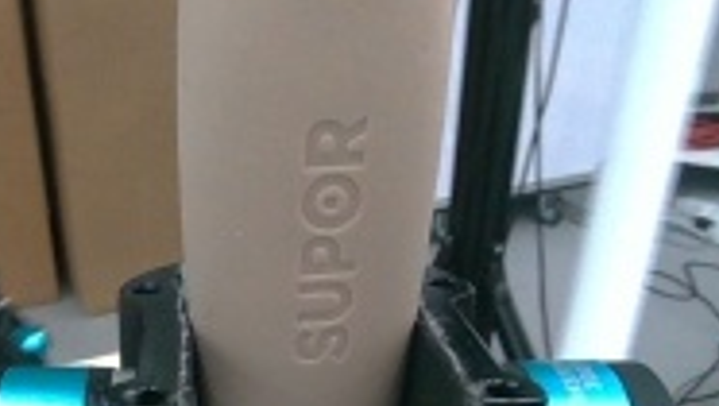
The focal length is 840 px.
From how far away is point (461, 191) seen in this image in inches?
61.81

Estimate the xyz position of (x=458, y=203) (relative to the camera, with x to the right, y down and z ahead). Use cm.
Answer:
(16.9, 0.3, 158.3)

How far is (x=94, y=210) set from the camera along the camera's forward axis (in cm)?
193.2

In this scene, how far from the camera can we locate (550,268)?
2344mm

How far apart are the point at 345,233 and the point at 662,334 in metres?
2.11

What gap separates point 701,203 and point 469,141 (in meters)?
1.50

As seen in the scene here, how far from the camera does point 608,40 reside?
255.4 cm

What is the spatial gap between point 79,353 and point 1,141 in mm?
523

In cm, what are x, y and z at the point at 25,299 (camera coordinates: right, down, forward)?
(-83.7, 23.7, 199.8)

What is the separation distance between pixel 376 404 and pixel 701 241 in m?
2.60

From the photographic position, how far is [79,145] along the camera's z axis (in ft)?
6.12

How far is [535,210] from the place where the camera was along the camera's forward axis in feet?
8.69

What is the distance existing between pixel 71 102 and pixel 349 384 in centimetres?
186.7

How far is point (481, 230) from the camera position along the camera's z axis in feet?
5.20

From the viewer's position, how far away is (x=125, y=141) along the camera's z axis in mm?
1913

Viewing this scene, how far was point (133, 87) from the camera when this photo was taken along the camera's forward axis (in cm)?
188.2

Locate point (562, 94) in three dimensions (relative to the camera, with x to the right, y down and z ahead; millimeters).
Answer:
(550, -294, 2551)
